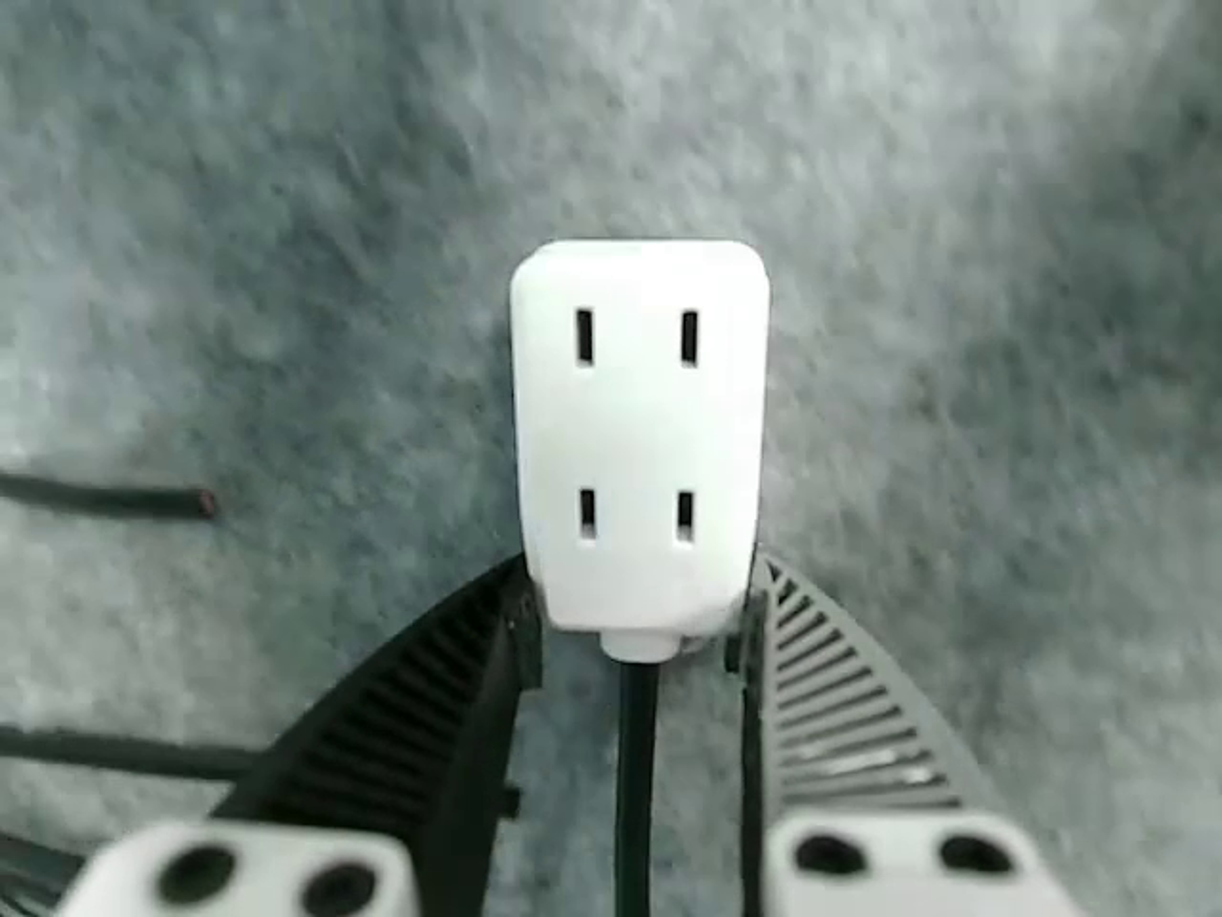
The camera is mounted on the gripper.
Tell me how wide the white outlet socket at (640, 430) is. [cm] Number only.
3.1

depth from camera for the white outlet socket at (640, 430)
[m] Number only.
0.108

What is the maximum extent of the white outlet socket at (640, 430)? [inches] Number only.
2.2

